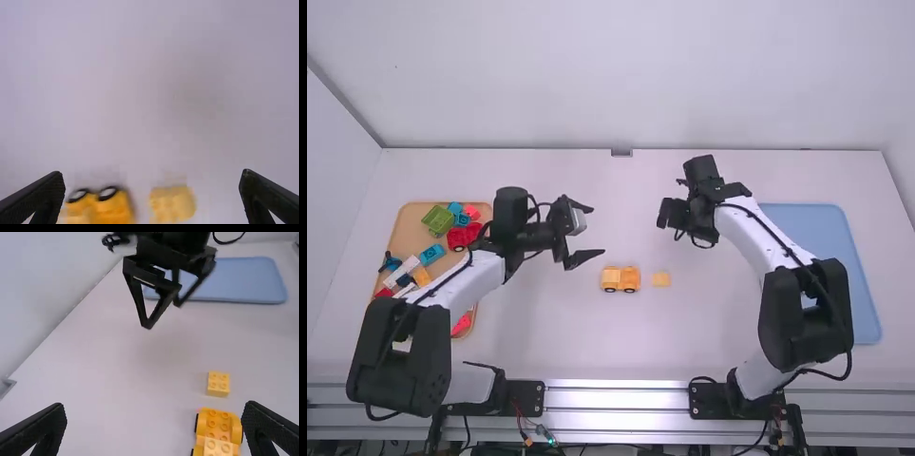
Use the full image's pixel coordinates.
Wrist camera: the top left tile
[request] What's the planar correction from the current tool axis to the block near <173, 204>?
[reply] 0.025 m right and 0.107 m down in the gripper frame.
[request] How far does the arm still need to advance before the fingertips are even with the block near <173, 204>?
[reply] Roughly 0.069 m.
